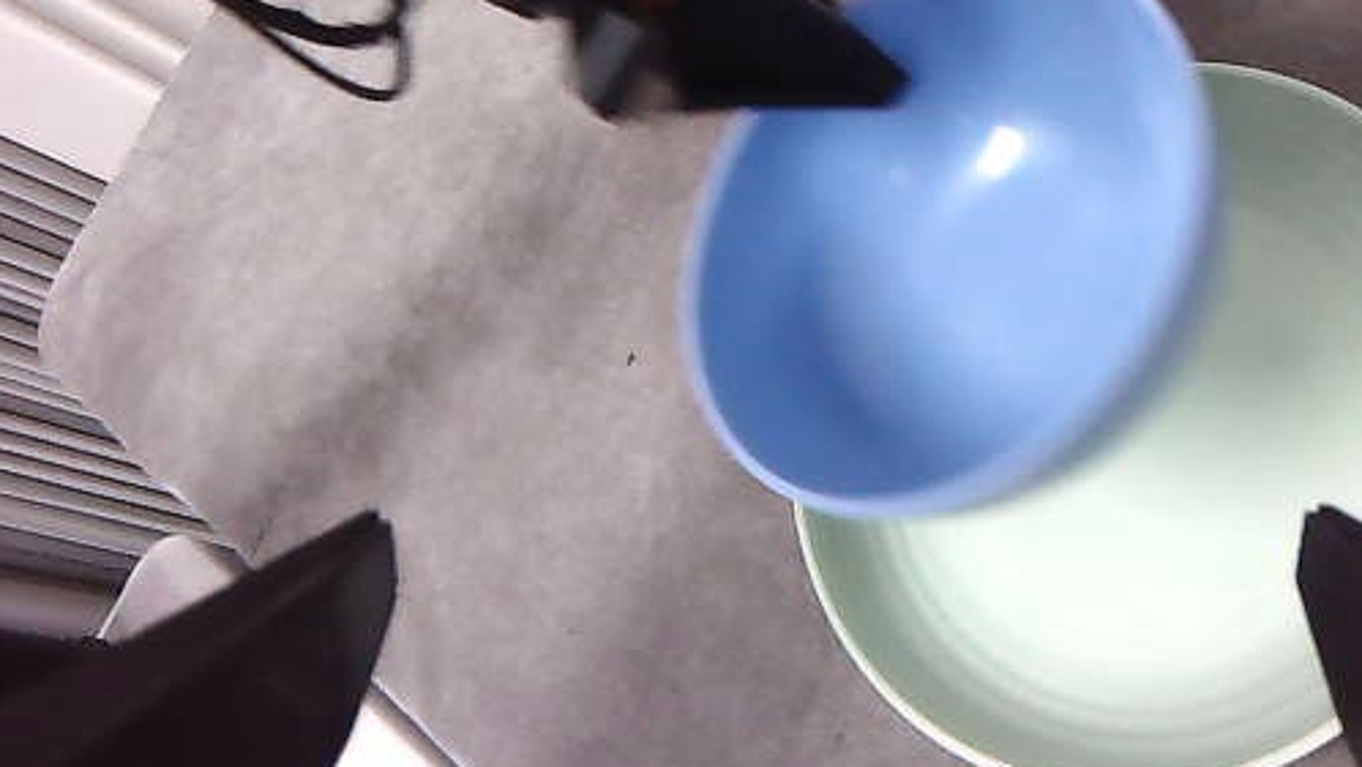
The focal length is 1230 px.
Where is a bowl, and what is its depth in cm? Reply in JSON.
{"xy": [948, 282], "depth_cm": 33.0}
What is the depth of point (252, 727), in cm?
9.8
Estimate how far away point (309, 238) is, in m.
0.617
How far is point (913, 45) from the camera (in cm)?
32.2
